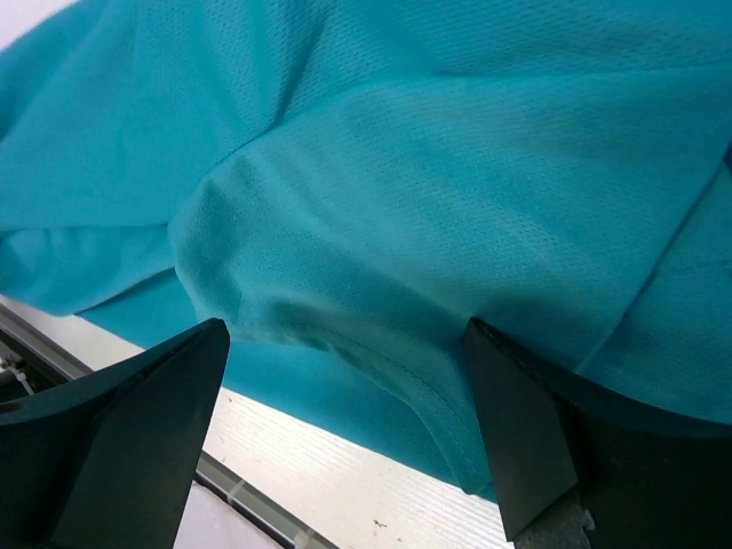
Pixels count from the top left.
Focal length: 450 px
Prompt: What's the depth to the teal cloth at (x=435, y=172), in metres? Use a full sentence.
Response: The photo places the teal cloth at (x=435, y=172) at a depth of 0.132 m.

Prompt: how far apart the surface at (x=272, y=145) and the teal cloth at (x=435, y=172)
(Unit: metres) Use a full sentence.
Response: The teal cloth at (x=435, y=172) lies at a distance from the surface at (x=272, y=145) of about 0.060 m.

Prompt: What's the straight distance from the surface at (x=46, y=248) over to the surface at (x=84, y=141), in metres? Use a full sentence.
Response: Between the surface at (x=46, y=248) and the surface at (x=84, y=141), the distance is 0.119 m.

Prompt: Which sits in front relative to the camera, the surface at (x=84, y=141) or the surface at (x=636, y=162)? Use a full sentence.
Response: Of the two, the surface at (x=84, y=141) and the surface at (x=636, y=162), the one nearest the camera is the surface at (x=636, y=162).

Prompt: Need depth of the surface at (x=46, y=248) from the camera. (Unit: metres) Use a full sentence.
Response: The range from the camera to the surface at (x=46, y=248) is 0.311 m.

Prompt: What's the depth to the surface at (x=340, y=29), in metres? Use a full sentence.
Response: The surface at (x=340, y=29) has a depth from the camera of 0.132 m.

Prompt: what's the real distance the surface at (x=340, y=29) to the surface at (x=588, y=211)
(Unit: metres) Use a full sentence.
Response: The Euclidean distance from the surface at (x=340, y=29) to the surface at (x=588, y=211) measures 0.088 m.

